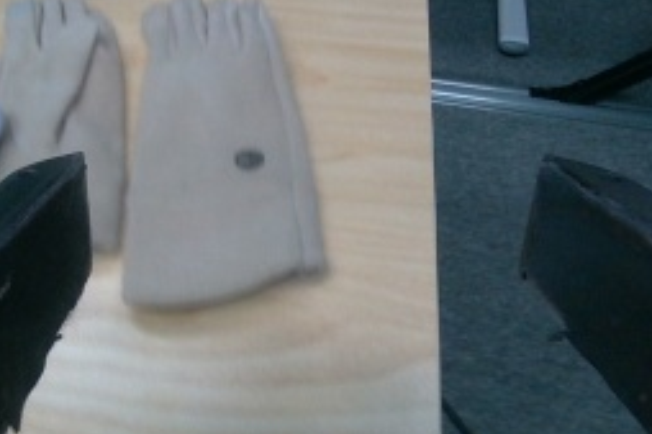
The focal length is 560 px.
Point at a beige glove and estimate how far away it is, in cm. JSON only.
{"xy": [222, 209], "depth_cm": 26.1}
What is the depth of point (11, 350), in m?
0.068
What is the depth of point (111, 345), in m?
0.225
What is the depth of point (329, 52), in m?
0.362
